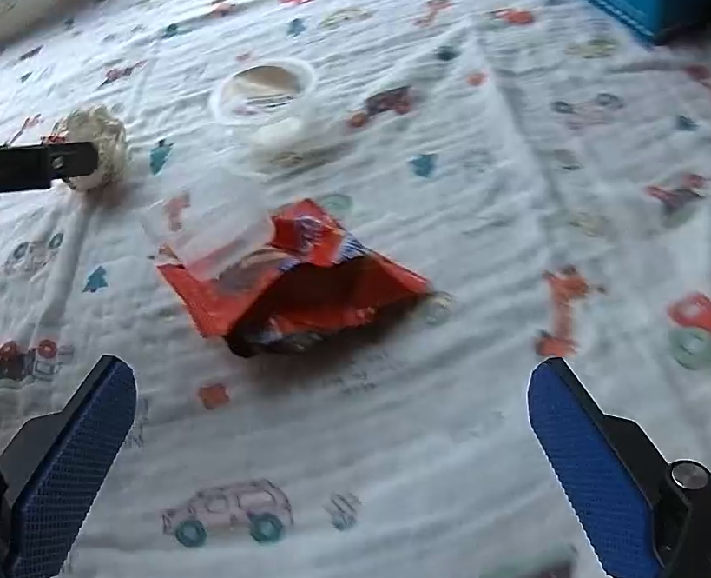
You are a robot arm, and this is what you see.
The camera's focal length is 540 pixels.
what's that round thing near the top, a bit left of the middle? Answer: it looks like a small, clear or whitish plastic tub with a round rim.
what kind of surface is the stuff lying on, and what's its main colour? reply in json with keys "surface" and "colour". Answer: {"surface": "printed cloth", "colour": "white"}
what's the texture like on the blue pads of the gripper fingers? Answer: they're covered in a fine, bumpy grid-like texture.
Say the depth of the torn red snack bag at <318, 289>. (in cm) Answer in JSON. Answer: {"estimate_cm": 22.6}
